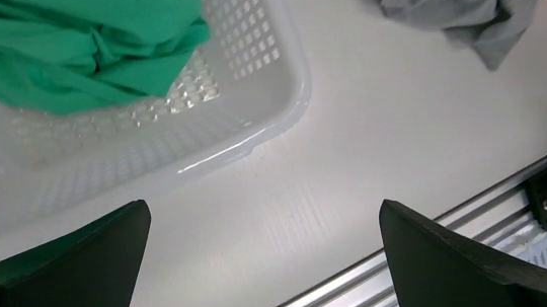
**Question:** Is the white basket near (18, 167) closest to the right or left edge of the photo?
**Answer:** left

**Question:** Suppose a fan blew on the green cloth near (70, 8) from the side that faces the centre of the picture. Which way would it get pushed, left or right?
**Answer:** left

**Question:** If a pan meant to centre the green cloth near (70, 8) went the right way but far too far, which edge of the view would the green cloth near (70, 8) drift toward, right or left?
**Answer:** right

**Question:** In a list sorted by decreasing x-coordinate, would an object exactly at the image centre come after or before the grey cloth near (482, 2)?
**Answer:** after

